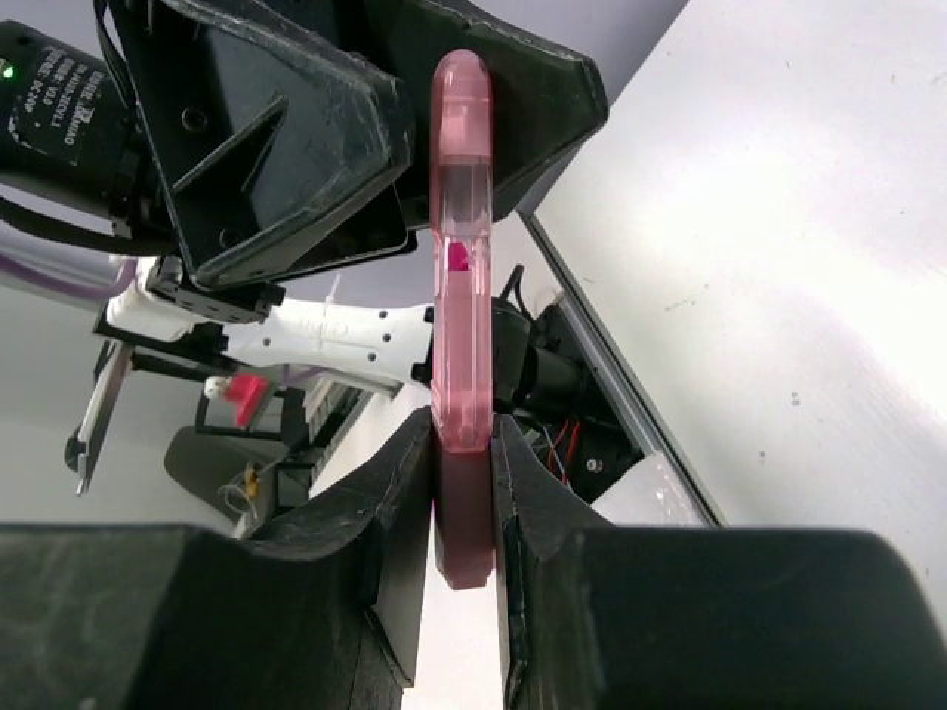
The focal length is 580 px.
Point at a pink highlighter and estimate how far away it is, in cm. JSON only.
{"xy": [462, 104], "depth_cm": 11.4}
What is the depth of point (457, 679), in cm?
52.7
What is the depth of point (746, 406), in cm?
38.7
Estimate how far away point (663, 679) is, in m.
0.029
